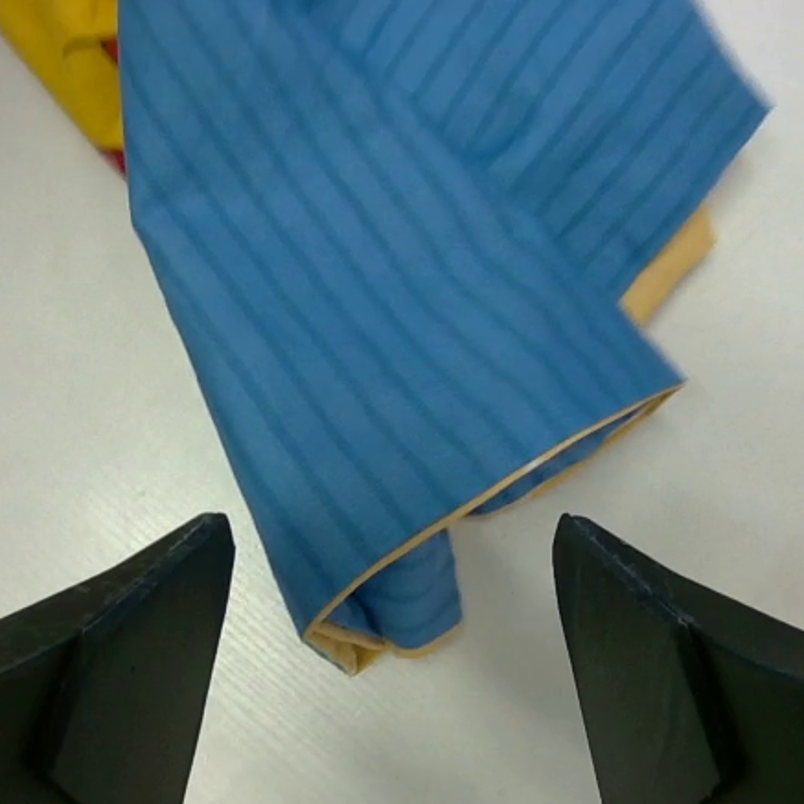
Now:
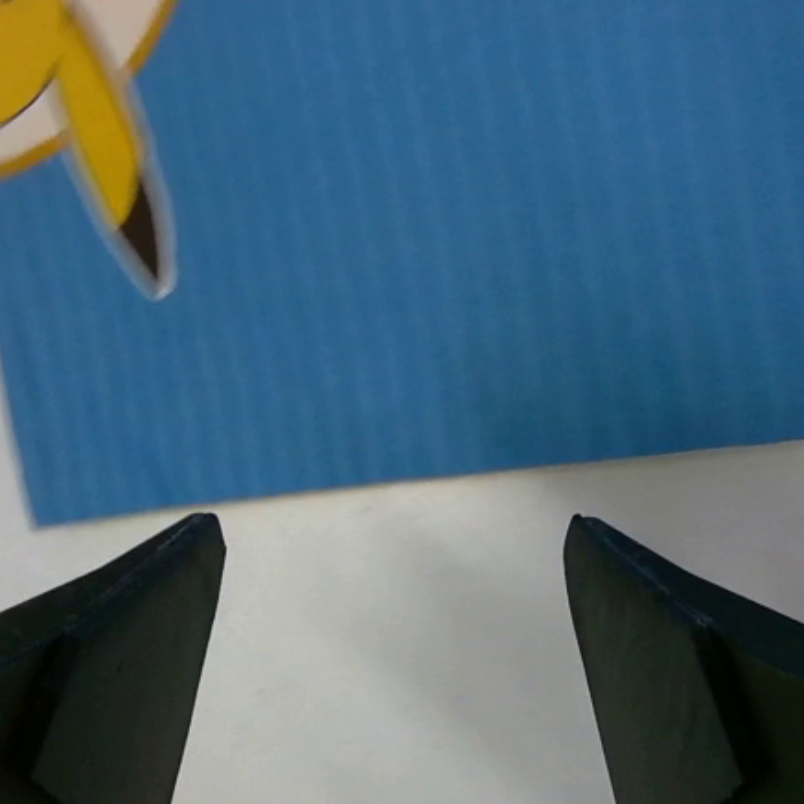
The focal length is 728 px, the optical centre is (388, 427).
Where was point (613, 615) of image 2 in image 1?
on the gripper
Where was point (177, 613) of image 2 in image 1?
on the gripper
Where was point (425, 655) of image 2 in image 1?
[384, 743]
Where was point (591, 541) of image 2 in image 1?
on the gripper
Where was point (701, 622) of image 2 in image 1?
on the gripper
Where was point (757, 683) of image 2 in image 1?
on the gripper
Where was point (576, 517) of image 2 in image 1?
on the gripper
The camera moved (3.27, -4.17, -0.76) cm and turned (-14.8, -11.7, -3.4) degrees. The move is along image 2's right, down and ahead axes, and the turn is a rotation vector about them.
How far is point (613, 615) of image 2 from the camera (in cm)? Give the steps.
Same point in image 1: it moves with the camera, so can't triangulate
Depth by eye ~ 11.5 cm
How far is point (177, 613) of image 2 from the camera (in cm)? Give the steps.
Same point in image 1: it moves with the camera, so can't triangulate
Depth by eye ~ 12.0 cm
